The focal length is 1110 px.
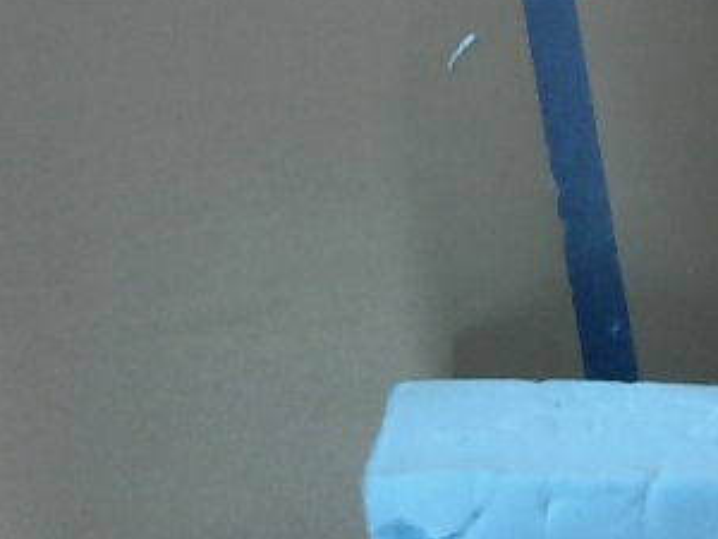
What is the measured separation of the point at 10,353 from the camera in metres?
0.24

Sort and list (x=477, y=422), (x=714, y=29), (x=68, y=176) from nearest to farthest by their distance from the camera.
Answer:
(x=477, y=422) < (x=714, y=29) < (x=68, y=176)

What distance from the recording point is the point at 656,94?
21.4 cm

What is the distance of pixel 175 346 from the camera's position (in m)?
0.23

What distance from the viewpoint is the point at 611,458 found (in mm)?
137

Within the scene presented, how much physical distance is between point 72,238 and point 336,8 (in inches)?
2.79

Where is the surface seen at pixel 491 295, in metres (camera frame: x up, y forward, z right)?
(-0.005, 0.221, 0.026)

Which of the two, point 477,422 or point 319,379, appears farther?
point 319,379

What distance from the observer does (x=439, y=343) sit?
22.3 centimetres

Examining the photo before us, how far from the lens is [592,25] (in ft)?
0.71

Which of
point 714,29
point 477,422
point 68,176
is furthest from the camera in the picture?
point 68,176

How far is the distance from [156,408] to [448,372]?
6.0cm

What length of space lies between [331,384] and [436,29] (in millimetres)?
74

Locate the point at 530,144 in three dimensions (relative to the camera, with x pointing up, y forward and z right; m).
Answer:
(0.025, 0.218, 0.034)

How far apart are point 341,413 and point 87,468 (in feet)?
0.17

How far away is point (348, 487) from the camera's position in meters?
0.23

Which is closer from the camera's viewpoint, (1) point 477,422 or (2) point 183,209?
(1) point 477,422

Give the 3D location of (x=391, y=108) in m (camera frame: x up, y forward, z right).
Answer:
(0.032, 0.223, 0.006)

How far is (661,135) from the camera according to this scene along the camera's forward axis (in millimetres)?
214

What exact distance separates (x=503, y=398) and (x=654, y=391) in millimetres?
22

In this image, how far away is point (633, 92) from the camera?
21.4 centimetres

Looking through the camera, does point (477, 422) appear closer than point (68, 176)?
Yes
